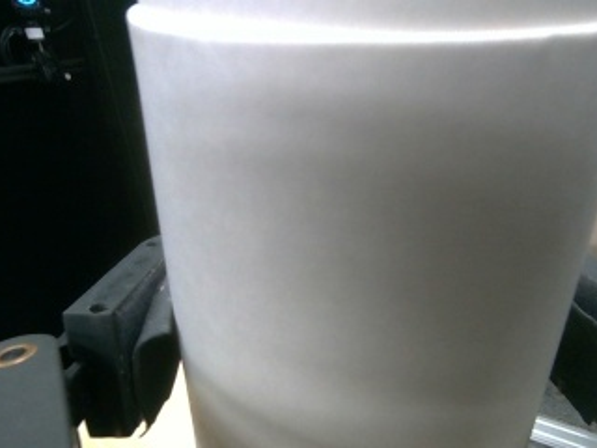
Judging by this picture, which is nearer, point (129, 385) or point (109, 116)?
point (129, 385)

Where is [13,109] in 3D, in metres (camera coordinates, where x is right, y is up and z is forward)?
(-0.740, 0.299, 1.075)

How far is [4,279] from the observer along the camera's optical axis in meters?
1.124

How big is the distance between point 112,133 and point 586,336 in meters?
1.357

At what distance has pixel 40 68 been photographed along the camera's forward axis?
107.0cm

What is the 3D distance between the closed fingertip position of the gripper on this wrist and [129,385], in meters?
0.063

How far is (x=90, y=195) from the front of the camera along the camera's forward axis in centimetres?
133.2

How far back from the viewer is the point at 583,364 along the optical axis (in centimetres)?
7.1

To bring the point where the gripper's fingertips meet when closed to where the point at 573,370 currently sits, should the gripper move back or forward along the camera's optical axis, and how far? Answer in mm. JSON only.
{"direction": "back", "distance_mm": 40}

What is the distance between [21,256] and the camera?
1157mm

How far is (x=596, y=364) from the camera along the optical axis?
0.068 meters

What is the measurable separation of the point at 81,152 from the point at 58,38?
328 mm

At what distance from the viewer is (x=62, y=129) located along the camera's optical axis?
121.3cm

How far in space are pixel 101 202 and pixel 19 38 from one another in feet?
1.697

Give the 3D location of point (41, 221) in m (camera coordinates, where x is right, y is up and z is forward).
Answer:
(-0.740, 0.008, 1.192)

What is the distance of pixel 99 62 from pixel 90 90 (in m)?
0.172

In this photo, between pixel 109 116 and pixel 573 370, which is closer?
pixel 573 370

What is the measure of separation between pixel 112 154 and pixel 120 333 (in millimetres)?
1413

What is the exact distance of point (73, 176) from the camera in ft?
4.153

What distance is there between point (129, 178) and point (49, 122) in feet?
0.913

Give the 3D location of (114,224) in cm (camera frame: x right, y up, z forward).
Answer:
(-64.3, -0.3, 144.2)

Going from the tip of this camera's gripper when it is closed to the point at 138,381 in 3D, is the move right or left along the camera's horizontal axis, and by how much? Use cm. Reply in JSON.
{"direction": "left", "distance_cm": 4.0}

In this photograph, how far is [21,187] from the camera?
44.30 inches

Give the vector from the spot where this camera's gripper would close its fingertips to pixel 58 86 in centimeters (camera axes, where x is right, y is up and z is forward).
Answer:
(-69.9, 40.0, 106.9)
